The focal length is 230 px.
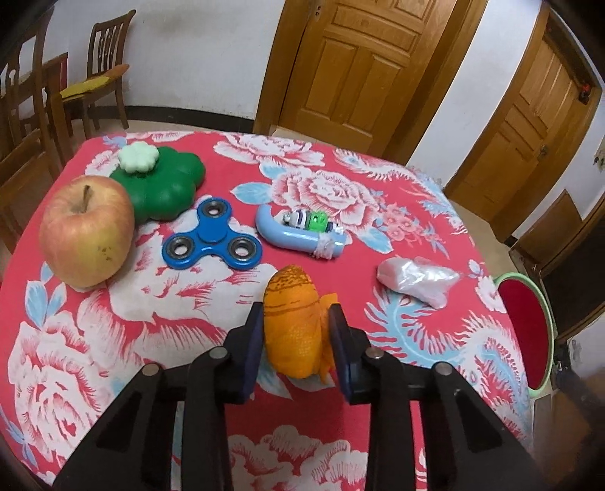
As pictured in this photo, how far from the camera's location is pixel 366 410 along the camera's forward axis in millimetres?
117

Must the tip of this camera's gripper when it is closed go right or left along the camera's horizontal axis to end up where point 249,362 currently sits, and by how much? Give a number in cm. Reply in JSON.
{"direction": "left", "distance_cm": 1.8}

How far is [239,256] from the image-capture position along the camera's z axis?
157mm

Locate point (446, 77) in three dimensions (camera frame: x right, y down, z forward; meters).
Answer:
(0.797, -0.936, 0.805)

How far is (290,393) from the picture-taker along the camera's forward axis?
0.381 ft

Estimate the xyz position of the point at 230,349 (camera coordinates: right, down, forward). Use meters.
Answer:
(-0.026, 0.037, 0.078)

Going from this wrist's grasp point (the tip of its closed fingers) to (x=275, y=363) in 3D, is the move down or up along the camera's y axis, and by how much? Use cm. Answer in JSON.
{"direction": "down", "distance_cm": 1.9}

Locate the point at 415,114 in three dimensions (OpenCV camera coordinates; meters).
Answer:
(0.687, -0.808, 1.088)

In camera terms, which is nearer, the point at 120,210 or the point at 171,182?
the point at 120,210

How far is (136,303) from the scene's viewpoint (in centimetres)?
12.2

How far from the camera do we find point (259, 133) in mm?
1328

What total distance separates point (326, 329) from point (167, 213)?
141mm

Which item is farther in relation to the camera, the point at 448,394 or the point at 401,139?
the point at 401,139

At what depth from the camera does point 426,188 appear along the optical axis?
321mm

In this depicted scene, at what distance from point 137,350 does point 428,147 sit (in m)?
1.55

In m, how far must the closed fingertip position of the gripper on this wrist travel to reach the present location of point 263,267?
0.05

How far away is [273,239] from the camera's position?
0.17m

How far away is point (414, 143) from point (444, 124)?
24.0 cm

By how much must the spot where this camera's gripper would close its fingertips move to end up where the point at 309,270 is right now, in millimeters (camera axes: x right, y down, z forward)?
(7, -19, 41)

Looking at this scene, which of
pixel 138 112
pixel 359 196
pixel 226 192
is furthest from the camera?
pixel 138 112

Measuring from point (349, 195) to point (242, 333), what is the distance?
0.656ft

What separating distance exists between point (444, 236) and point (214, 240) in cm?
26.3

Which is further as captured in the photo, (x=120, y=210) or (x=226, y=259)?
(x=226, y=259)

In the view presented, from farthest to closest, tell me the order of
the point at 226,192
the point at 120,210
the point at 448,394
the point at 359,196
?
the point at 359,196, the point at 226,192, the point at 120,210, the point at 448,394

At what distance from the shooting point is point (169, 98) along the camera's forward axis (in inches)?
44.63

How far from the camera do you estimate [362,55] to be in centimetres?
101.3

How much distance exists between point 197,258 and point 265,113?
4.519 feet
